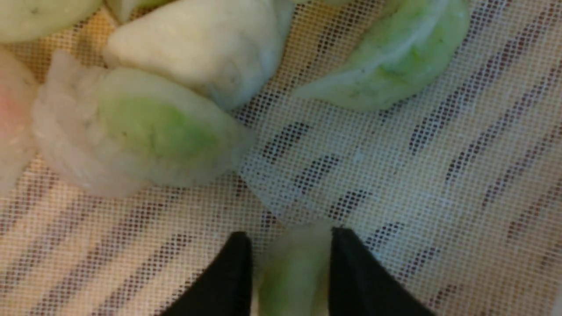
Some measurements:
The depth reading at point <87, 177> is 10.2 cm.
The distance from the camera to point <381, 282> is 8.6 cm.
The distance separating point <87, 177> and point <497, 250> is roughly 11.8 cm.
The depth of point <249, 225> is 11.9 cm.
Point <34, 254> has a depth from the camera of 11.9 cm.
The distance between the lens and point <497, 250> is 11.9 cm.
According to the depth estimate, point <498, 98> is 11.8 cm from the camera.
